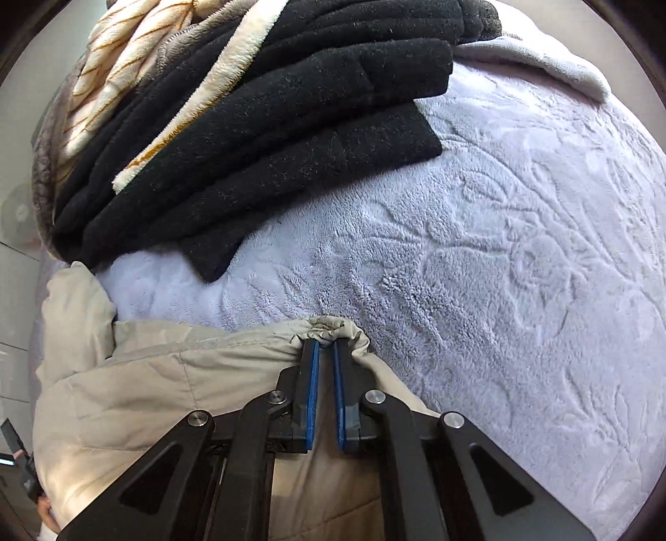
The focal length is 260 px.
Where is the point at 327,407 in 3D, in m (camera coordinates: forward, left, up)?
(0.094, 0.000, -0.049)

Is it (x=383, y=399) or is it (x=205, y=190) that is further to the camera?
(x=205, y=190)

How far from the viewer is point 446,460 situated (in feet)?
0.16

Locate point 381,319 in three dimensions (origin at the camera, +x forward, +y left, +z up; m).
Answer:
(0.103, -0.021, -0.015)

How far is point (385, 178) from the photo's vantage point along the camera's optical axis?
11.7cm

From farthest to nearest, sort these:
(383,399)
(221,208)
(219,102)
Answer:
(221,208), (219,102), (383,399)

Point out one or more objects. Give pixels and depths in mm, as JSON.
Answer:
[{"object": "bedspread", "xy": [499, 249], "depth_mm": 89}, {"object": "jacket", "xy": [166, 395], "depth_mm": 103}]

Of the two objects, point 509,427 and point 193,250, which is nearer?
point 509,427

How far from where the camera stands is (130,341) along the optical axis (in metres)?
0.13

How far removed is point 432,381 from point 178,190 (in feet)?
0.52

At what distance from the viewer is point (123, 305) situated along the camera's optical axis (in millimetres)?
157

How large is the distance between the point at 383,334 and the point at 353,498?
0.07 m

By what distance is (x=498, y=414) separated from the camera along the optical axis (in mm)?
74

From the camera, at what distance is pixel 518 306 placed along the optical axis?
80 mm

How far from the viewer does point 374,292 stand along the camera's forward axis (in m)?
0.11

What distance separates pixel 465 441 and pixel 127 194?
0.20 metres

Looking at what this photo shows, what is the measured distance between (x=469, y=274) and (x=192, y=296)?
14.8 centimetres

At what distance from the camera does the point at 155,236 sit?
14.3cm
